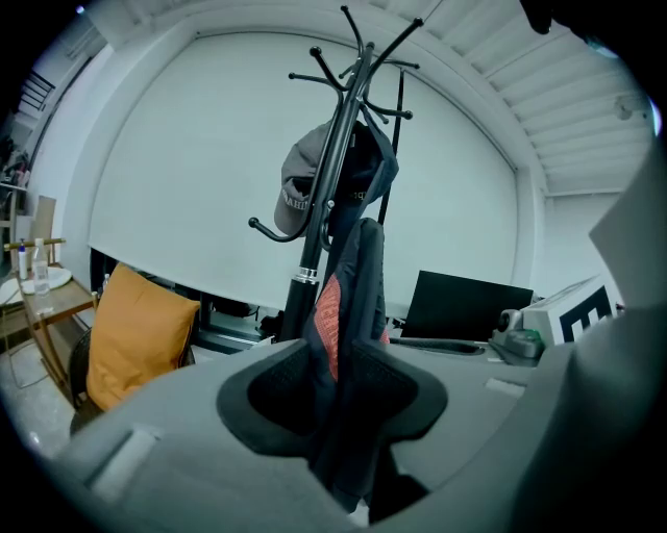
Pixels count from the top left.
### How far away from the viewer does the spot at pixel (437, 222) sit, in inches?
30

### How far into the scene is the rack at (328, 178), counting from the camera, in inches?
9

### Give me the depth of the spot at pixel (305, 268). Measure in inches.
10

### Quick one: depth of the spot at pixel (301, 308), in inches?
10

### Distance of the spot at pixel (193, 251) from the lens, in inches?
20

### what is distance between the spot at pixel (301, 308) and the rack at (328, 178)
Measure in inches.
9

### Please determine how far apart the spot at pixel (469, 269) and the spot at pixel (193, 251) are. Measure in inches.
60

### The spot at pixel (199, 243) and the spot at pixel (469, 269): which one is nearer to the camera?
spot at pixel (199, 243)

